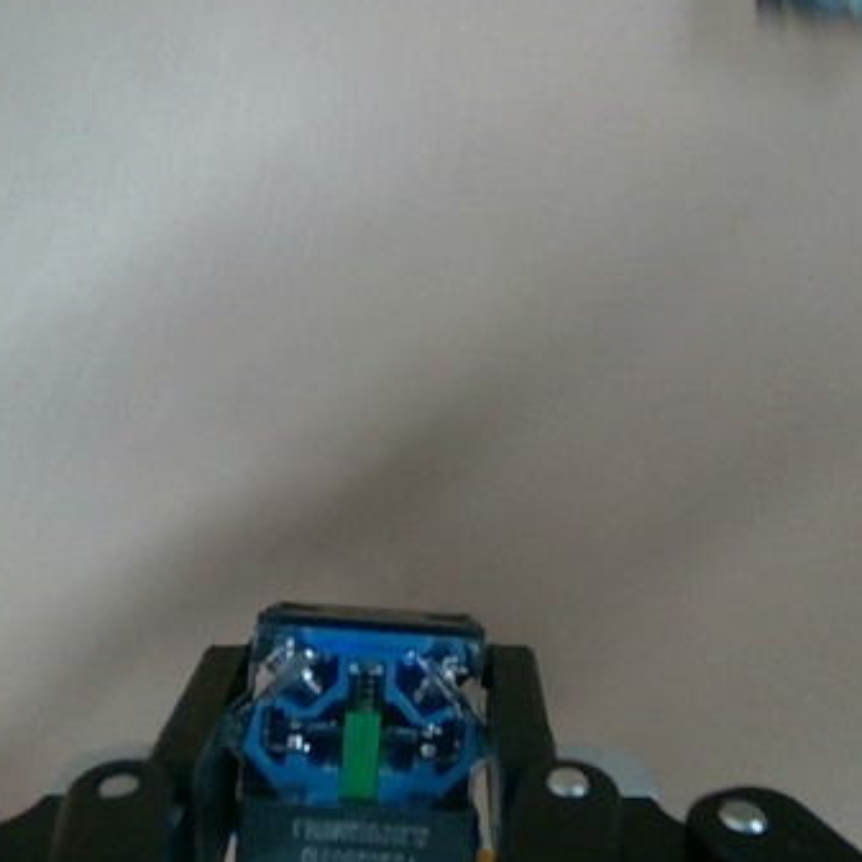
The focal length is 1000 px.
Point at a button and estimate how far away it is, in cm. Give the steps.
Position in the image: (364, 758)
Endpoints: (358, 802), (364, 710)
Size in the image = √((364 − 358)² + (802 − 710)²) = 92 px
Actual size ≈ 1.3 cm
Distance from the camera = focal length × actual size ÷ size in the image = 1000 × 1.3 ÷ 92 = 14.1 cm
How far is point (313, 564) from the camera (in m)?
0.249
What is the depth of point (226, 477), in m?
0.243
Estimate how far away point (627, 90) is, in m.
0.254
